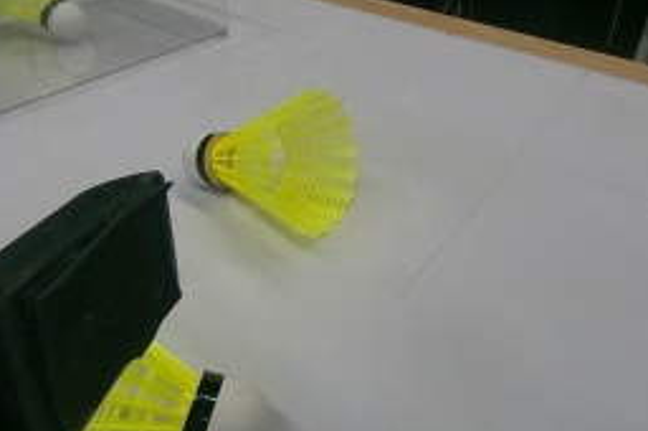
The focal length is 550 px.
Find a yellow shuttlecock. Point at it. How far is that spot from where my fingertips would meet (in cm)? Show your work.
Where the fingertips would meet: at (434, 209), depth ≈ 11.2 cm
Yellow shuttlecock: at (282, 160), depth ≈ 26.1 cm
Forward = object depth - fingertip depth = 26.1 - 11.2 = 14.9 cm
Right of the fingertips ≈ -6.1 cm
Down from the fingertips ≈ -1.4 cm
Straight-line distance = √(forward² + right² + down²) = √(14.9² + (-6.1)² + (-1.4)²) = 16.2 cm
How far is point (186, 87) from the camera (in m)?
0.36
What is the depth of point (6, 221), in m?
0.24
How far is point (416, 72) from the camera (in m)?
0.40
